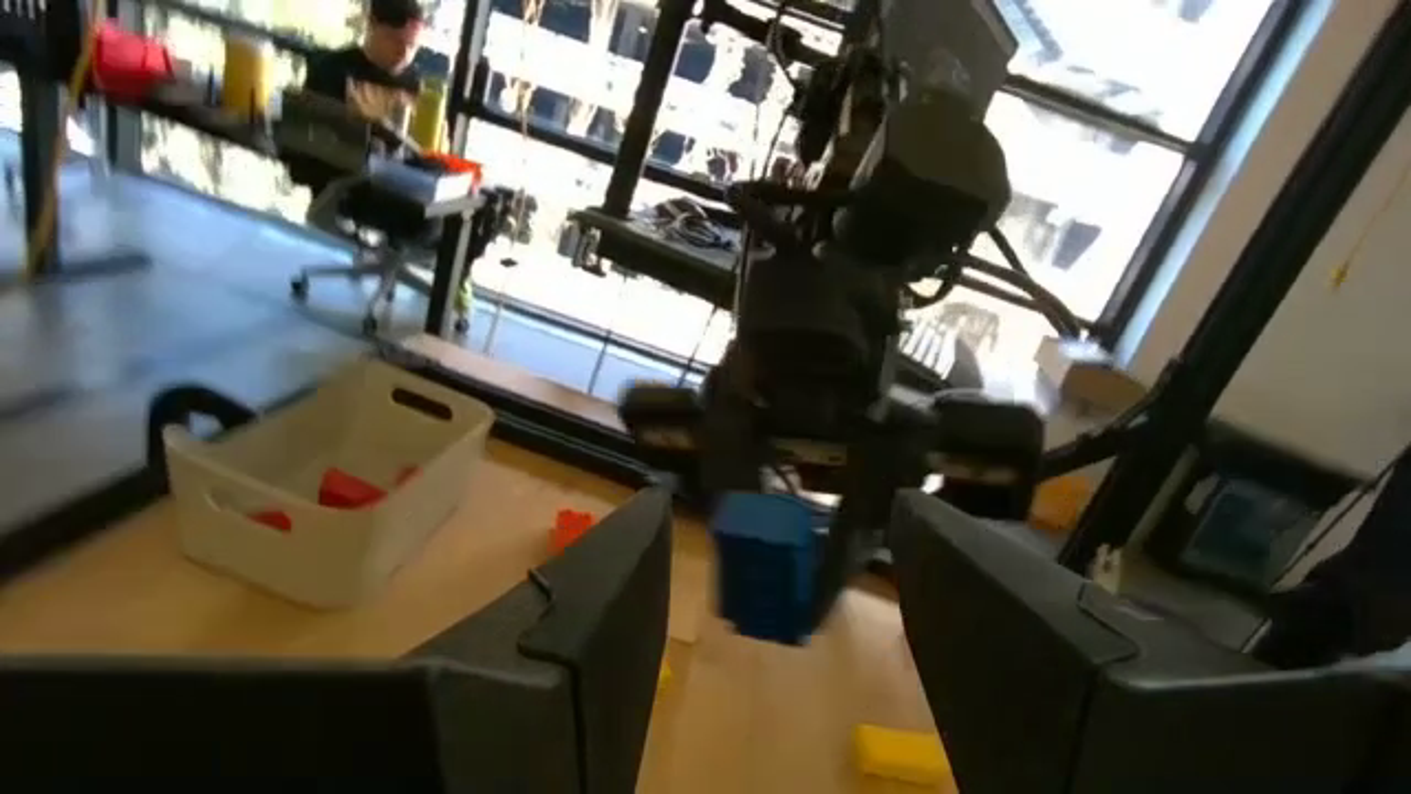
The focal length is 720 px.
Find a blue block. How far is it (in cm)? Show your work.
Position in the image: (761, 521)
Edges: (717, 567), (812, 567)
Span in pixels = 812 - 717 = 95 px
Real span: about 3.4 cm
Distance from the camera = focal length * real span / span in pixels = 720 * 3.4 / 95 = 25.8 cm
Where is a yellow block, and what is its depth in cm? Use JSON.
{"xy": [898, 753], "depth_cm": 48.5}
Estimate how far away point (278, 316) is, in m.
2.87
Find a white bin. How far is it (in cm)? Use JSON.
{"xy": [380, 422], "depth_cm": 60.1}
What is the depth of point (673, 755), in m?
0.44
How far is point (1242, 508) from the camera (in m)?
3.15
